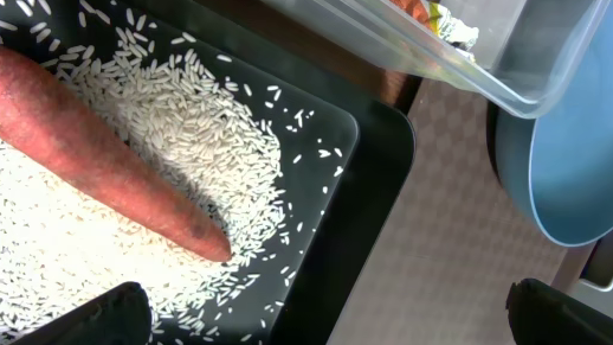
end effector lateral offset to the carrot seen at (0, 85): 11 cm left.
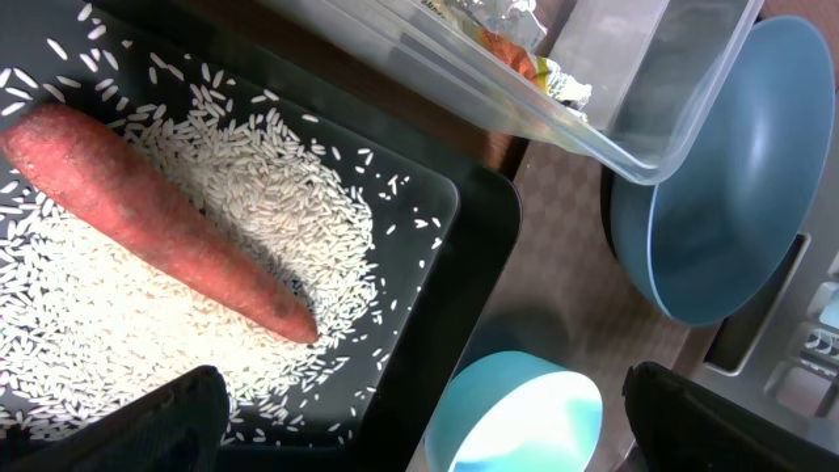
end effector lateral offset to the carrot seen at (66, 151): 11 cm left.
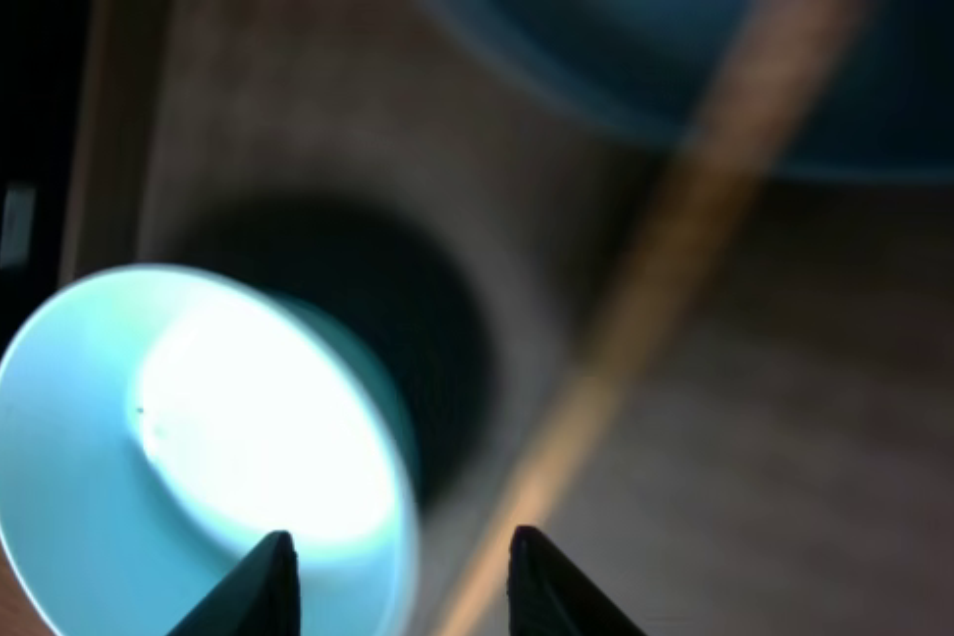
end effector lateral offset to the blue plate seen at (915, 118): 11 cm right.
